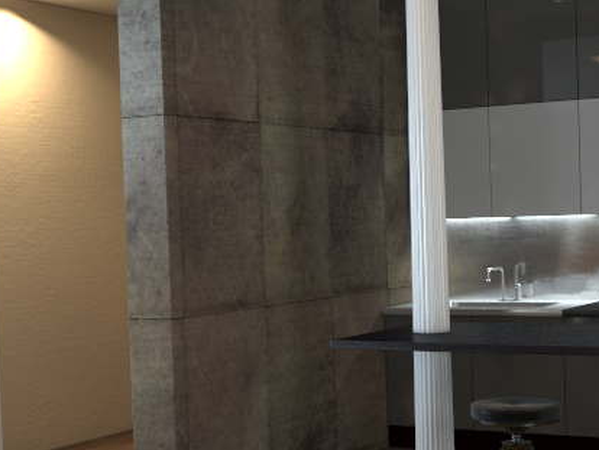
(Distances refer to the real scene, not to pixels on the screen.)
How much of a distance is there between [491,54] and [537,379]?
2122 millimetres

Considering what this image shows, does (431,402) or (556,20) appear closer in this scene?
(431,402)

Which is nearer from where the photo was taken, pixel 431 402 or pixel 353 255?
pixel 431 402

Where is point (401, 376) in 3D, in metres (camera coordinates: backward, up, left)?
(-8.21, -0.98, -0.65)

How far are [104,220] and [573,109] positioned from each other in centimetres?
334

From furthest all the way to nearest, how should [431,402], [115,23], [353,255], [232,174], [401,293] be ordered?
[115,23] > [401,293] > [353,255] > [232,174] > [431,402]

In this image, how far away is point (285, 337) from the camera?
23.7 ft

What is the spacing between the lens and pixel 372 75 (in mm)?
8221

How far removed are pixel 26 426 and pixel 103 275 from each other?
4.12ft

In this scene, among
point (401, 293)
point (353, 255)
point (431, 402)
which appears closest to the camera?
point (431, 402)

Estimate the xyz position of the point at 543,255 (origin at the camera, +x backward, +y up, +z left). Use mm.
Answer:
(-8533, -203, -1623)

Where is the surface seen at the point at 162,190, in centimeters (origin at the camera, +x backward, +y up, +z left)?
(-633, 17, 67)

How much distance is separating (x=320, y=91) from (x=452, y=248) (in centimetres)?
181

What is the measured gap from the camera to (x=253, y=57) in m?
7.03

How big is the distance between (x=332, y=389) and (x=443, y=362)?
1.71 metres

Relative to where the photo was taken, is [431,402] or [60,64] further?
[60,64]

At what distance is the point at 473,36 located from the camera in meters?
8.36

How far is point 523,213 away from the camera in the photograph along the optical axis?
820 centimetres

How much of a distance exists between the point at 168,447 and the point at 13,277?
241cm

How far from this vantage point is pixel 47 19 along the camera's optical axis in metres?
8.64

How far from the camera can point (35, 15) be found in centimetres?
854

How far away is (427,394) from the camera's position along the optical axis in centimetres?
607

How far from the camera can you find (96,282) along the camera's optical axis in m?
8.99
